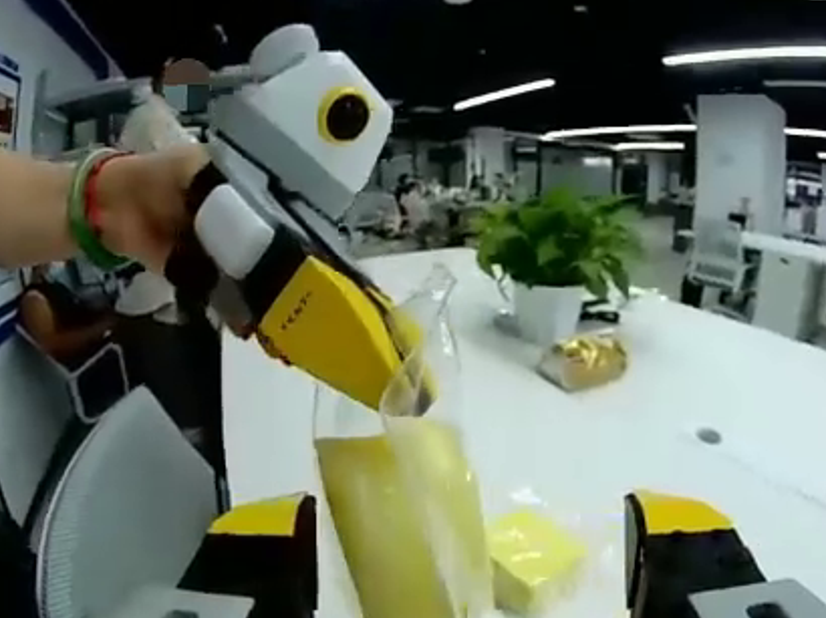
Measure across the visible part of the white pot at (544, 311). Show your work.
Physical span ≈ 12.7 cm
Opposite edges: (516, 314), (576, 316)
Apparent span = √((576 - 516)² + (316 - 314)²) = 60 px
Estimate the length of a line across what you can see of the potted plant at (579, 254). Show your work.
Physical span ≈ 27.9 cm
Opposite edges: (509, 279), (635, 235)
Apparent span = √((635 - 509)² + (279 - 235)²) = 133 px
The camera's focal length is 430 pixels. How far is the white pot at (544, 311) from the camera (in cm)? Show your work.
Depth = focal length × physical span / apparent span = 430 × 12.7 / 60 = 91.0 cm
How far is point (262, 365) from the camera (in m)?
0.799
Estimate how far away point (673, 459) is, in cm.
49.0
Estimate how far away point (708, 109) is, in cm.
448.7
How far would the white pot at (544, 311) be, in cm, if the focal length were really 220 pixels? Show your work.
Depth = focal length × physical span / apparent span = 220 × 12.7 / 60 = 46.6 cm
